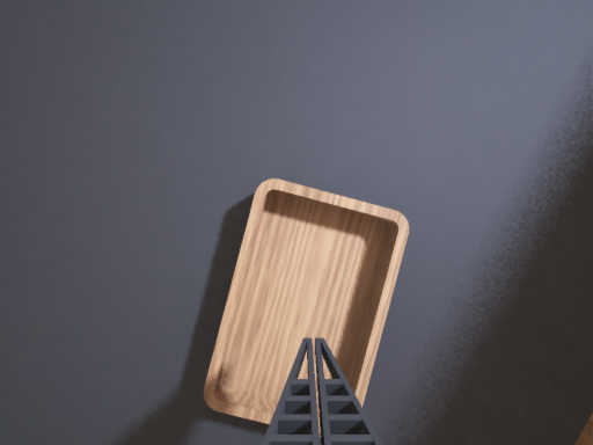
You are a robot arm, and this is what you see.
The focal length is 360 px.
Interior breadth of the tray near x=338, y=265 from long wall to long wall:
7.0 cm
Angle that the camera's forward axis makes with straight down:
2°
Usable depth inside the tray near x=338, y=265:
1.6 cm
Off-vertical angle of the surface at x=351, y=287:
90°
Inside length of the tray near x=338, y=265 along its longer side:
11.1 cm
